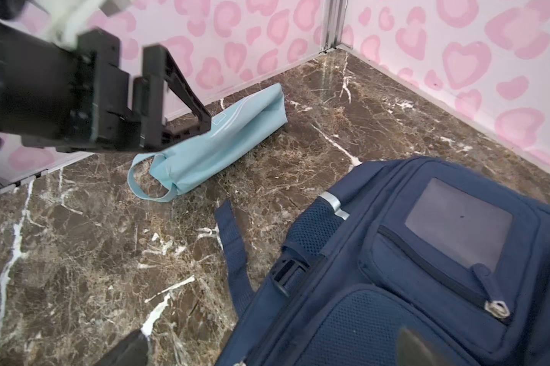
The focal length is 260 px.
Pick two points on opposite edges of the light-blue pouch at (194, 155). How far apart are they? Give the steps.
Physical span: about 26.0 cm
Endpoints: (131, 190), (284, 108)
Span in the image = sqrt((284 - 131)^2 + (190 - 108)^2) = 174 px
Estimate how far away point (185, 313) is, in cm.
27.4
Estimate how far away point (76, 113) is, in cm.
15.9
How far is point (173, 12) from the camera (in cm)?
43.9
